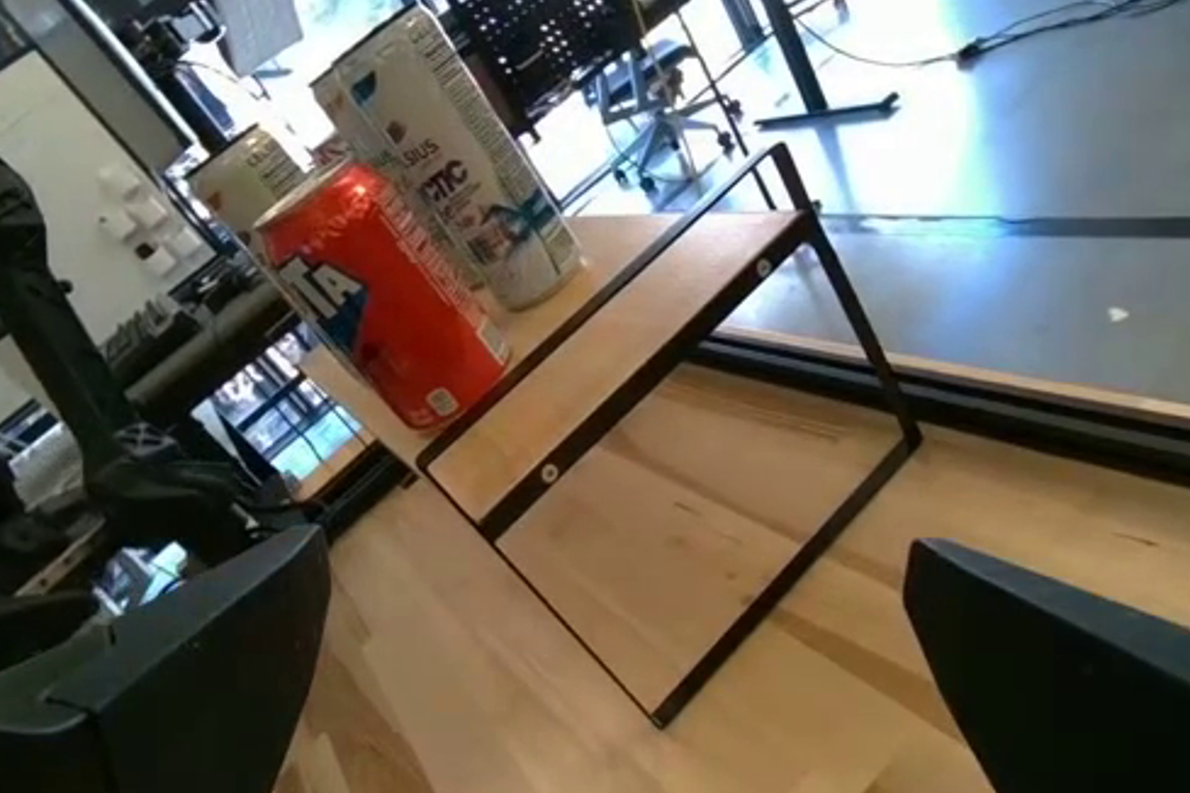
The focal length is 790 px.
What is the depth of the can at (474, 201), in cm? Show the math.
True size ≈ 15.3 cm
Opposite edges: (363, 41), (542, 299)
Apparent size = √((542 - 363)² + (299 - 41)²) = 314 px
Depth = focal length · true size / apparent size = 790 · 15.3 / 314 = 38.5 cm
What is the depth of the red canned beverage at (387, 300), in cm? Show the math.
True size ≈ 12.0 cm
Opposite edges: (297, 188), (470, 404)
Apparent size = √((470 - 297)² + (404 - 188)²) = 277 px
Depth = focal length · true size / apparent size = 790 · 12.0 / 277 = 34.2 cm
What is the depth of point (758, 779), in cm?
32.3
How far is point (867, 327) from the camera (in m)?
0.388
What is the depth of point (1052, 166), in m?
2.154
